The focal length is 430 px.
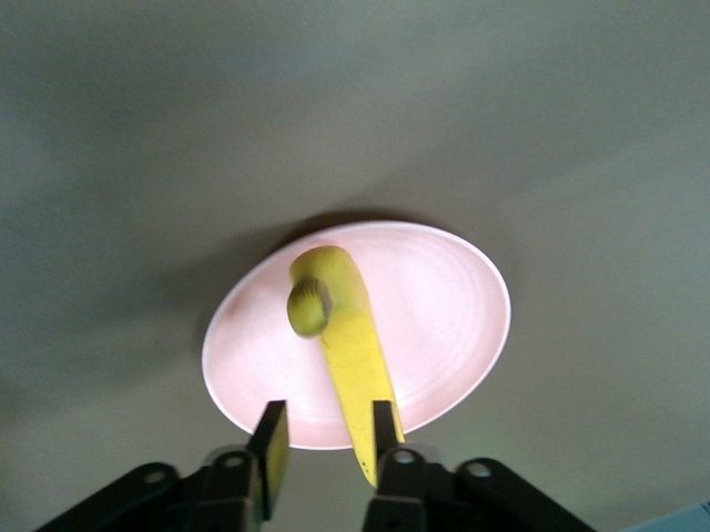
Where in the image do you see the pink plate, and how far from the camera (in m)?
(444, 311), 0.284 m

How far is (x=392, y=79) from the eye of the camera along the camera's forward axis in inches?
7.81

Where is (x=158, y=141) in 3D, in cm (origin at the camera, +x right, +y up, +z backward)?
(-9.1, 5.7, -19.4)

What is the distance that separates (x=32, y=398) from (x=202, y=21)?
24.9 centimetres

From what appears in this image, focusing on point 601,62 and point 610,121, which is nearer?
point 601,62

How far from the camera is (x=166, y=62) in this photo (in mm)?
176

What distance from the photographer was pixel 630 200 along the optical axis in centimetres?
27.1

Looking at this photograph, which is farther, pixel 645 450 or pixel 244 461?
pixel 645 450

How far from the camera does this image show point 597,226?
10.96 inches

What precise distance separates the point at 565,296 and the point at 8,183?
337 millimetres

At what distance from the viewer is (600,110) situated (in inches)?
9.05

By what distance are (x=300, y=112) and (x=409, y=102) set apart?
0.053 meters

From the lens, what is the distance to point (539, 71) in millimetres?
211

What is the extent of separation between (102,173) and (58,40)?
0.180 ft

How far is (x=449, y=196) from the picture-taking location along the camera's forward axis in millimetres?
242

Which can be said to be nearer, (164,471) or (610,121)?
(164,471)

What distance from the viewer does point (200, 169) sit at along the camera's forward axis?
0.204 meters

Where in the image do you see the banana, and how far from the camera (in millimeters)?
[345, 345], 231 millimeters

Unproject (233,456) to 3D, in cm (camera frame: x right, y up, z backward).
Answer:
(-3.4, -5.2, -11.7)
